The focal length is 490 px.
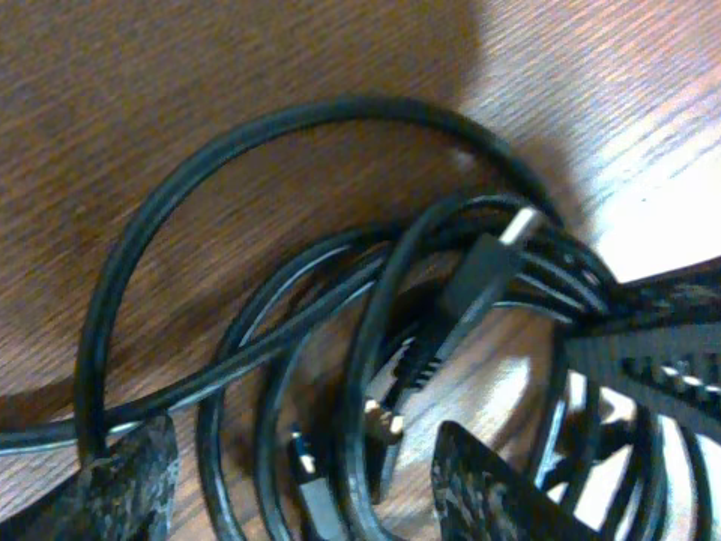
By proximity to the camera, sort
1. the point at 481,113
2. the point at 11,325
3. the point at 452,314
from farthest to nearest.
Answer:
the point at 481,113
the point at 452,314
the point at 11,325

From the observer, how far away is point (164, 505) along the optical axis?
0.081 m

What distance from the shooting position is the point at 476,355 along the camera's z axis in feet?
0.511

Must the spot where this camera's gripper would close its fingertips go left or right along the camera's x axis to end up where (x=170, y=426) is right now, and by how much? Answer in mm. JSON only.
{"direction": "left", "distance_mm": 24}

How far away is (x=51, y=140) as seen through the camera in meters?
0.093

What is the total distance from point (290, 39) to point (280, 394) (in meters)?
0.085

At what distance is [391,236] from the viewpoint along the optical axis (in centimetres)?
13.0

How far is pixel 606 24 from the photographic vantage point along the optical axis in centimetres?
16.2

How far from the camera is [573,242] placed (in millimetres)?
142

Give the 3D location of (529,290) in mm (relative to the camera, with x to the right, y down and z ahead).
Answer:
(50, 6, 150)

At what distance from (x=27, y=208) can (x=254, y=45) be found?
0.060 metres

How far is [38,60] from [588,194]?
0.526 ft

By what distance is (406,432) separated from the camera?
14.7cm

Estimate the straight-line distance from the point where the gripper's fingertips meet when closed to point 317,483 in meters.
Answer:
0.033

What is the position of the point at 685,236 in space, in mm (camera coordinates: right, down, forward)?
(124, -13, 198)

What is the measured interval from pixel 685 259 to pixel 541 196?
86mm

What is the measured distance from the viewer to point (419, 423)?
0.487 feet

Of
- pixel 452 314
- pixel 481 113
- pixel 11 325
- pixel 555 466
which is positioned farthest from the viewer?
pixel 555 466

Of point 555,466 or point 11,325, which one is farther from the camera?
point 555,466

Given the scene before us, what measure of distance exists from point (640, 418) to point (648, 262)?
57mm

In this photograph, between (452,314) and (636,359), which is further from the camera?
(636,359)

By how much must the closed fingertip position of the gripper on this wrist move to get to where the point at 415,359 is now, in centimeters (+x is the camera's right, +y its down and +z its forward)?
(2.3, -1.2, 2.7)

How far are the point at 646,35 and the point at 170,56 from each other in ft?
0.516

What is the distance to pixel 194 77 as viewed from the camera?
0.105m

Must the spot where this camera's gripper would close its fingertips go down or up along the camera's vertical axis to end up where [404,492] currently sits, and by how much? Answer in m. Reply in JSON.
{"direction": "down", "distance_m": 0.034}

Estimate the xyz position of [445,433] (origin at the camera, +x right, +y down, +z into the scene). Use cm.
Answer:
(1.5, 3.0, 9.2)

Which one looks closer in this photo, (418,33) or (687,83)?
(418,33)
